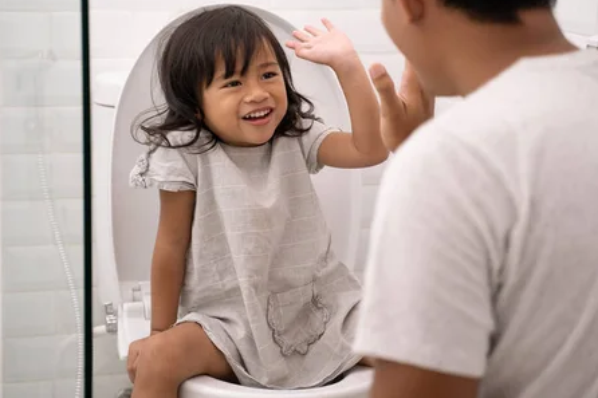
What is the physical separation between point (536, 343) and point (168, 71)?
100 cm

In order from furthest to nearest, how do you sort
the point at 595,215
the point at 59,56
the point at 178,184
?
the point at 178,184, the point at 59,56, the point at 595,215

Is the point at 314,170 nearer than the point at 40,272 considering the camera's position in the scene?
No

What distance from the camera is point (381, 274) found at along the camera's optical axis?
819mm

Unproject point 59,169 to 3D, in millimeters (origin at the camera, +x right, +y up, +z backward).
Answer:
(-237, 29, -1061)

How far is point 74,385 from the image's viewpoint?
1036mm

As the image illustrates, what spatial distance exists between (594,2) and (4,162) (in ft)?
3.29

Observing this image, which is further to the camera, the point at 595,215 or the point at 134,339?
the point at 134,339

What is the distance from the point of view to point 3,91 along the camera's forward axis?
64.3 inches

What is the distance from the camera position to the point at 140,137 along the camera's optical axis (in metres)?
1.75

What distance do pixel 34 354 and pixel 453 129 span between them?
0.71 meters

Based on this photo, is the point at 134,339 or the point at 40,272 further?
the point at 134,339

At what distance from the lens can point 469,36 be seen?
91cm

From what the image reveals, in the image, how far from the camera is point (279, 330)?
1.70m

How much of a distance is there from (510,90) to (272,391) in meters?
0.79

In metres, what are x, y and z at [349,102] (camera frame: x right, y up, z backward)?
(0.08, 0.15, -1.70)

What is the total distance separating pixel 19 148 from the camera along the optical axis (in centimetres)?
141

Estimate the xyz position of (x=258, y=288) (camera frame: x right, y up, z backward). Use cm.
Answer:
(-7, -14, -170)

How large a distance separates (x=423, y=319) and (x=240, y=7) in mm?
1041

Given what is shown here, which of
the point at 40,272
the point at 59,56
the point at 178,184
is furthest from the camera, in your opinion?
the point at 178,184

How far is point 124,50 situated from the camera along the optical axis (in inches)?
82.4

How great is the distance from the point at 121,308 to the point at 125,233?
0.13 metres

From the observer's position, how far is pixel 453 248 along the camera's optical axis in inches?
31.1
